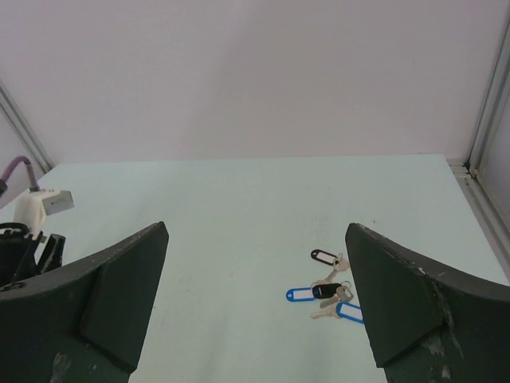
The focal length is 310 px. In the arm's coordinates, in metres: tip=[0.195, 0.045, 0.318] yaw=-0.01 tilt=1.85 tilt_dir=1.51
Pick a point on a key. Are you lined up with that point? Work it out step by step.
Key: pixel (330, 311)
Where the gripper would land if it went straight down: below the picture
Gap right in the picture ≈ 0.053 m
Gap up in the picture ≈ 0.157 m
Picture right, in the arm's axes = (cos(yaw), sin(yaw)) = (cos(-0.01), sin(-0.01)) = (1.000, -0.010)
Picture up, in the arm's axes = (-sin(yaw), cos(yaw)) = (0.010, 1.000)
Move = gap right * picture right + gap up * picture up = 0.053 * (1.000, -0.010) + 0.157 * (0.010, 1.000) = (0.055, 0.156) m
Goal = tip + move = (0.195, 0.045) + (0.055, 0.156) = (0.250, 0.201) m
Length of the move = sqrt(0.055^2 + 0.156^2) = 0.165 m
Lined up (within 0.02 m)? 0.165 >= 0.02, so no
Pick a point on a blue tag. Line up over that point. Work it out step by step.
Blue tag: pixel (301, 294)
Where the gripper would land if it went straight down: below the picture
Gap right in the picture ≈ 0.016 m
Gap up in the picture ≈ 0.188 m
Picture right, in the arm's axes = (cos(yaw), sin(yaw)) = (cos(-0.01), sin(-0.01)) = (1.000, -0.010)
Picture up, in the arm's axes = (-sin(yaw), cos(yaw)) = (0.010, 1.000)
Move = gap right * picture right + gap up * picture up = 0.016 * (1.000, -0.010) + 0.188 * (0.010, 1.000) = (0.018, 0.188) m
Goal = tip + move = (0.195, 0.045) + (0.018, 0.188) = (0.213, 0.233) m
Length of the move = sqrt(0.018^2 + 0.188^2) = 0.189 m
Lined up before moving (within 0.02 m)? 0.189 >= 0.02, so no
